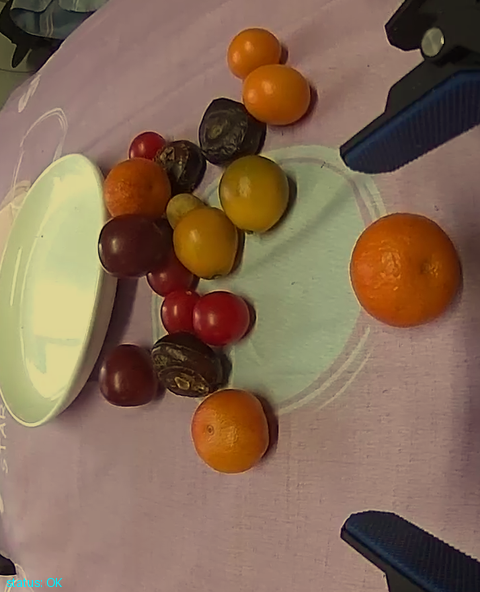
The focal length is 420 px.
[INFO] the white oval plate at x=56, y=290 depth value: 0.377 m
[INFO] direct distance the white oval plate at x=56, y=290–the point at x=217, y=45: 0.267 m
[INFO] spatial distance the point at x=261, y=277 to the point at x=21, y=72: 1.462 m
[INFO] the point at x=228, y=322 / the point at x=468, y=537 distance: 0.160 m
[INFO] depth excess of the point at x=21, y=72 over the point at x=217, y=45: 0.882 m
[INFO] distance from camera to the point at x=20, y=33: 0.950 m
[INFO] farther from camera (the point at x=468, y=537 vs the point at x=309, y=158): the point at x=309, y=158
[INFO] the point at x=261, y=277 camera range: 0.229 m
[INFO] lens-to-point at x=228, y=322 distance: 0.217 m
